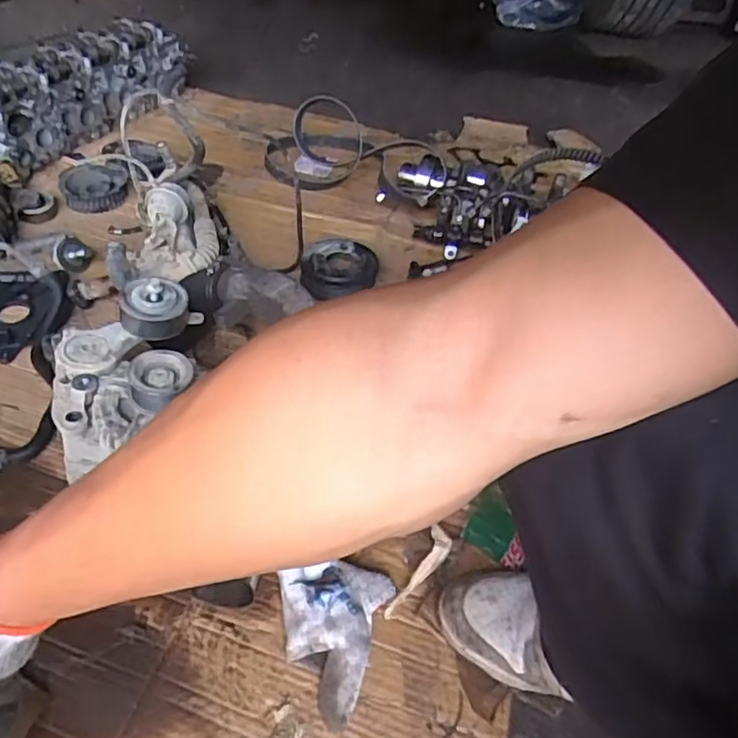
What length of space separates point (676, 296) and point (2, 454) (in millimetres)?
685

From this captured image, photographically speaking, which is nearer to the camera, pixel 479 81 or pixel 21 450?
pixel 21 450

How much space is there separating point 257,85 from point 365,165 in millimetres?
467

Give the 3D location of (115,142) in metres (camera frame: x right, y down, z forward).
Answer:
(-0.495, -0.442, 1.160)

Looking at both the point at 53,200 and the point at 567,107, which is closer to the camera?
the point at 53,200

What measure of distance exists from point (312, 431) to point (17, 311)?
0.762 m

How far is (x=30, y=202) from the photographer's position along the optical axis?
0.934 m

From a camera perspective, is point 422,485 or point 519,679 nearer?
point 422,485

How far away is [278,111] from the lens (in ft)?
4.179

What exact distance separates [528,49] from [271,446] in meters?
1.658

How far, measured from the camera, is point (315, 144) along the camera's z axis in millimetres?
1216

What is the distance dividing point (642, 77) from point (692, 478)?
5.157 feet

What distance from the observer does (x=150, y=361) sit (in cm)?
58.6

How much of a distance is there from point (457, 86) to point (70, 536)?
4.540 ft

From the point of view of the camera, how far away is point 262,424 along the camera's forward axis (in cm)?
22.0

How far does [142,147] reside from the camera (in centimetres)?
113.0

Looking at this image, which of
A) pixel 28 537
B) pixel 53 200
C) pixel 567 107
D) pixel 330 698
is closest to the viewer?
pixel 28 537

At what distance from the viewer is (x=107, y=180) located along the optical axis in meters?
1.026

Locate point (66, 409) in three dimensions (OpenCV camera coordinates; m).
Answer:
(-0.290, 0.039, 0.579)

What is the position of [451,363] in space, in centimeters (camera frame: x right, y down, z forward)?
(2.7, -0.2, 20.6)

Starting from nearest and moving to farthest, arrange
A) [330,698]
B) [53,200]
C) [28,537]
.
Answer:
[28,537], [330,698], [53,200]

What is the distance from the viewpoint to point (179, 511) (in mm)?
236

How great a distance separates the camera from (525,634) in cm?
55.6
